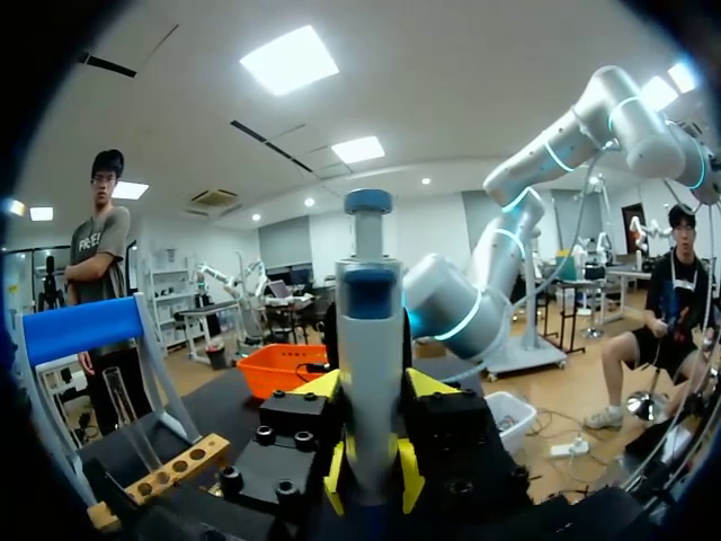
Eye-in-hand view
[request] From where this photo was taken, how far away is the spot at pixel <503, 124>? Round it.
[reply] About 7ft
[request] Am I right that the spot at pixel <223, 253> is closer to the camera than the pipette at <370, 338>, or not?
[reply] No
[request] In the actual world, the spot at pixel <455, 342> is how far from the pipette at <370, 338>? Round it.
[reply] About 1ft
